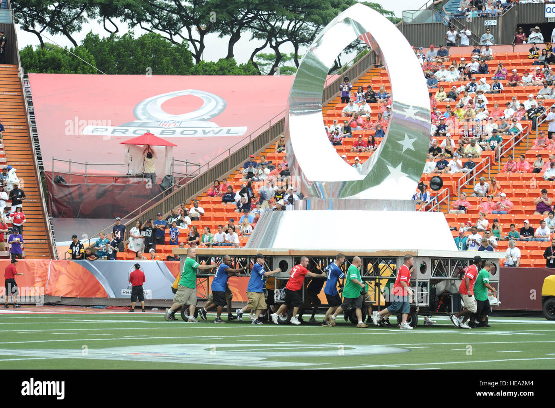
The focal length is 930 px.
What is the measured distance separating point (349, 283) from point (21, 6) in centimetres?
5451

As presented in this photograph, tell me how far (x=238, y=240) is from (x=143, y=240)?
13.6 feet

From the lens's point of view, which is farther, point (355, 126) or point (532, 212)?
point (355, 126)

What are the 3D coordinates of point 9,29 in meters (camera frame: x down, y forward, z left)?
(-8.54, 45.47, 13.12)

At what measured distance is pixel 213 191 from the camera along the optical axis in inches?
1414

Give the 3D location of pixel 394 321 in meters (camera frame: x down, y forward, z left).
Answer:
(2.75, 21.70, -2.73)

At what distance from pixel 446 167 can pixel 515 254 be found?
6.85 meters

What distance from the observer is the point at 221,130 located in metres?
45.4

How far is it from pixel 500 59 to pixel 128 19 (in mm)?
40068

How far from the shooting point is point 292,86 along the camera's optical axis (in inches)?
891

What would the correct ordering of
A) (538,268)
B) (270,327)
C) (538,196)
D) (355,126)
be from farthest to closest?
(355,126)
(538,196)
(538,268)
(270,327)

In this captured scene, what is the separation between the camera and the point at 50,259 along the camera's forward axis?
2741 centimetres

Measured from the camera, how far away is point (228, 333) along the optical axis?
653 inches

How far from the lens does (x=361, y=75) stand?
140 feet

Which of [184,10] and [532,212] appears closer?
[532,212]

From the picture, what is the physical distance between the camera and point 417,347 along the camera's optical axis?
1394cm

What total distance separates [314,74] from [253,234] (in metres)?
4.18

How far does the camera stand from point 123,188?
1532 inches

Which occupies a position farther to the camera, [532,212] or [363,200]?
[532,212]

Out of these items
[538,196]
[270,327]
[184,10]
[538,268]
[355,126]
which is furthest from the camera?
[184,10]

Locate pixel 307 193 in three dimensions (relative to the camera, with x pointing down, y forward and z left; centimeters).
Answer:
(-24, 2212, -72)

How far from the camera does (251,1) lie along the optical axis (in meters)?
69.9

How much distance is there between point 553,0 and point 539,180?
60.2 feet
